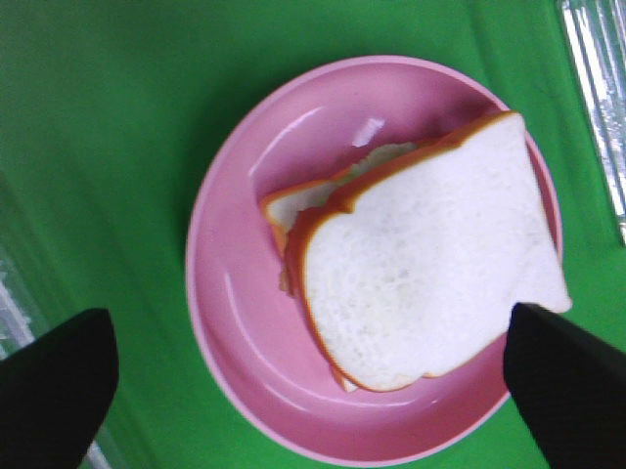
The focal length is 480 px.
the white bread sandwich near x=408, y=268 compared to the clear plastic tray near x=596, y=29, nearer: white bread sandwich
